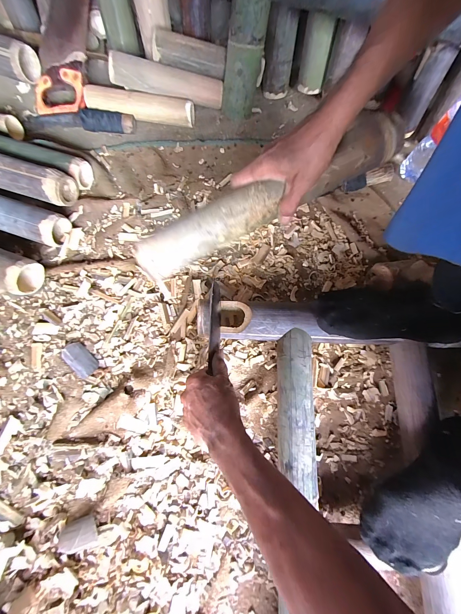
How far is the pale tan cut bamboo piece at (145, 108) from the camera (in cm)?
62.8
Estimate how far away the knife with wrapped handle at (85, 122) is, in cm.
62.7
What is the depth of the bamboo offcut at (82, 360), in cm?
48.0
